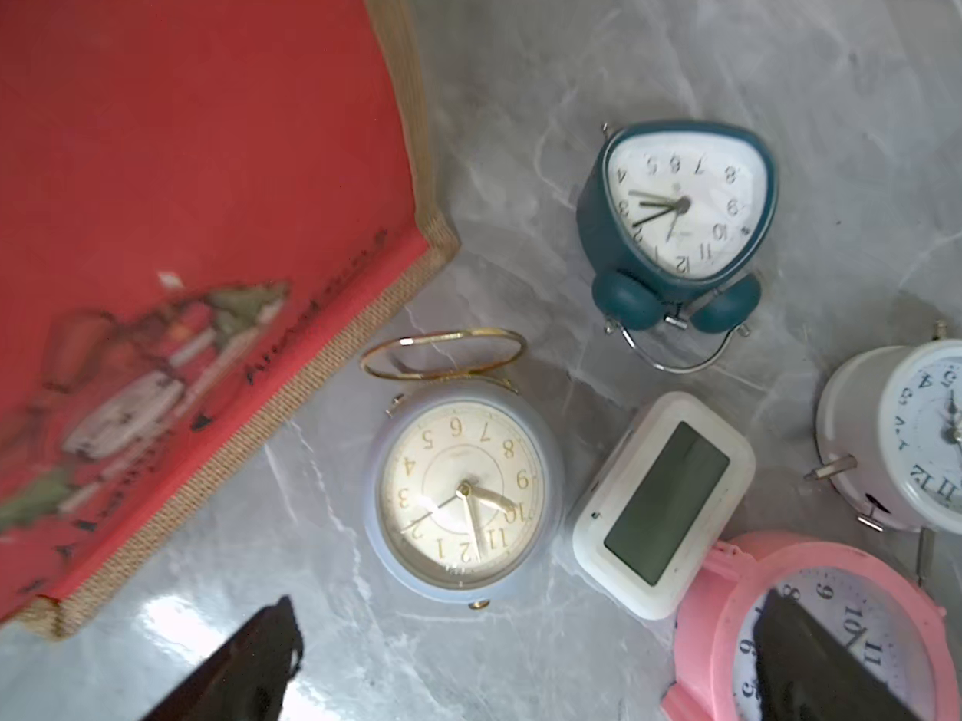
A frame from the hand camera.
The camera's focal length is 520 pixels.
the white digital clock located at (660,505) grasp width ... 58 mm
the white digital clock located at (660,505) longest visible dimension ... 89 mm
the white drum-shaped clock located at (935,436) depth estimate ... 240 mm
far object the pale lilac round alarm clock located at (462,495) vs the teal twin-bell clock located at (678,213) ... The teal twin-bell clock
